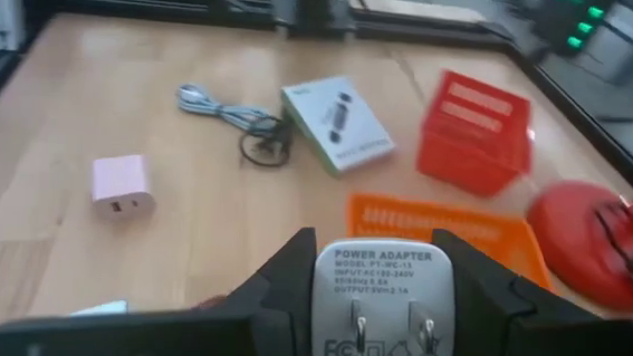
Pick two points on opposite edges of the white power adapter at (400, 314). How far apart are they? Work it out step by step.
Real size ≈ 3.2 cm
Edges: (312, 314), (454, 314)
Size in the image = 454 − 312 = 142 px
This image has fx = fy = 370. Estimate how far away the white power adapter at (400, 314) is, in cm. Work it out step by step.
Distance = focal length × real size / size in the image = 370 × 3.2 / 142 = 8.3 cm
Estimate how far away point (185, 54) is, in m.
0.472
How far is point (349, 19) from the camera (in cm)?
58.8
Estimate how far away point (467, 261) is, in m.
0.083
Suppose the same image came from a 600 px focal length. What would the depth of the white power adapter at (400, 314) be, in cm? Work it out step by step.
Distance = focal length × real size / size in the image = 600 × 3.2 / 142 = 13.5 cm
